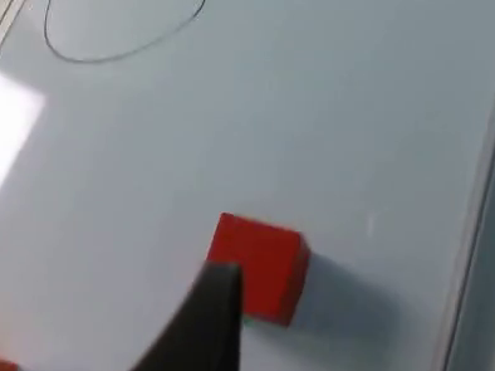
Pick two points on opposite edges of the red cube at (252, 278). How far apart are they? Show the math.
Physical size ≈ 5.0 cm
Endpoints: (244, 313), (267, 224)
Size in pixels = sqrt((267 - 244)^2 + (313 - 224)^2) = 92 px
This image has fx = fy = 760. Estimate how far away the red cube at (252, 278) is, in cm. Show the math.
Depth = focal length * physical size / size in pixels = 760 * 5.0 / 92 = 41.3 cm
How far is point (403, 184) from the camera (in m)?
0.488
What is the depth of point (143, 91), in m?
0.553
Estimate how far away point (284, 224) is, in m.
0.490
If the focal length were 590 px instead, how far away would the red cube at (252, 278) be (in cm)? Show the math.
Depth = focal length * physical size / size in pixels = 590 * 5.0 / 92 = 32.1 cm
